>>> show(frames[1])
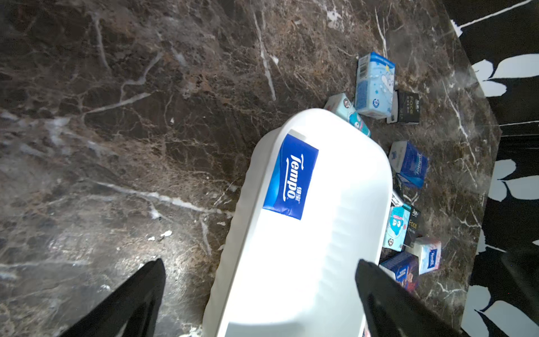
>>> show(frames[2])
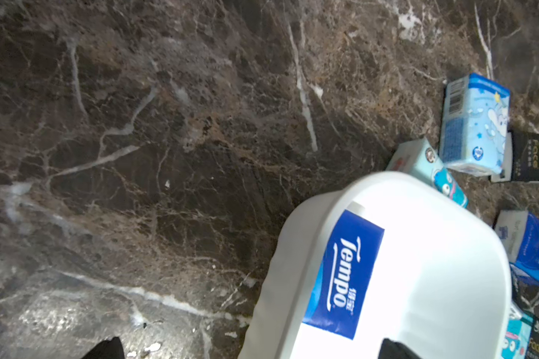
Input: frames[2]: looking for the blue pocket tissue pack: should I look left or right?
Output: Right
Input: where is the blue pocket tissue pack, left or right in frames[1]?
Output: Right
